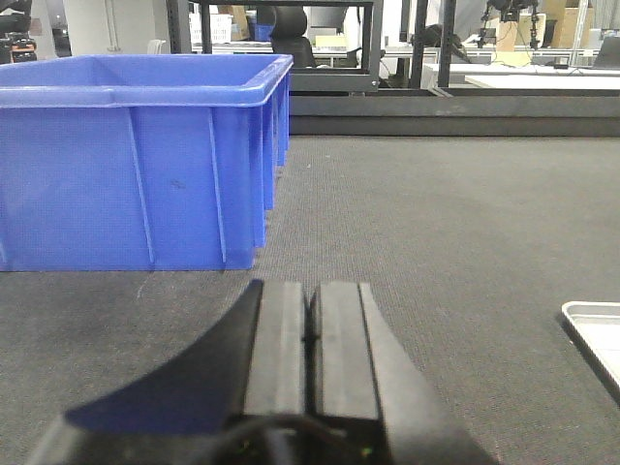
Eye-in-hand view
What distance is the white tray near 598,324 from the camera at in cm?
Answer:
37 cm
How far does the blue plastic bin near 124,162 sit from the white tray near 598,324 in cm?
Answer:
39 cm
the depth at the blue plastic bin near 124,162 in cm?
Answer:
39 cm
